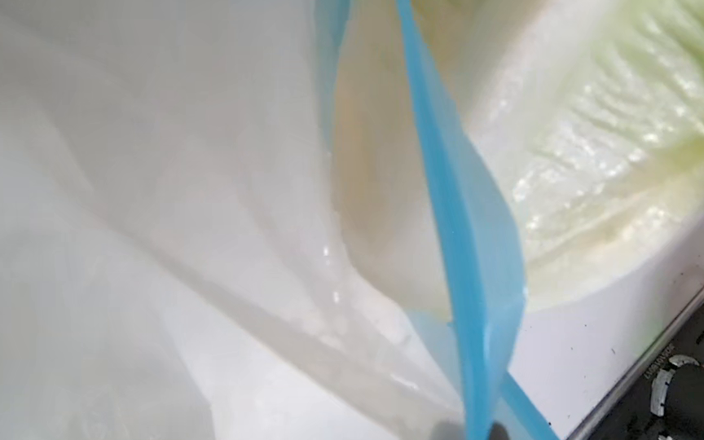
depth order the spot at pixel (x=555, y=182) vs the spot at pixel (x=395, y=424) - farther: spot at pixel (x=395, y=424)
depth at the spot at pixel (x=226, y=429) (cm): 31.6
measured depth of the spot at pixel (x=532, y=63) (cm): 8.4
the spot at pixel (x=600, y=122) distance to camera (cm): 9.2
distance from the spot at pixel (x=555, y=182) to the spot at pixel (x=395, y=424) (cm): 27.9
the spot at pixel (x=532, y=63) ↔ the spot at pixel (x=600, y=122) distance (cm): 1.9
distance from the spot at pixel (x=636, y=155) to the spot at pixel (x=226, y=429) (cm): 27.1
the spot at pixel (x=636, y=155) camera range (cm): 9.5
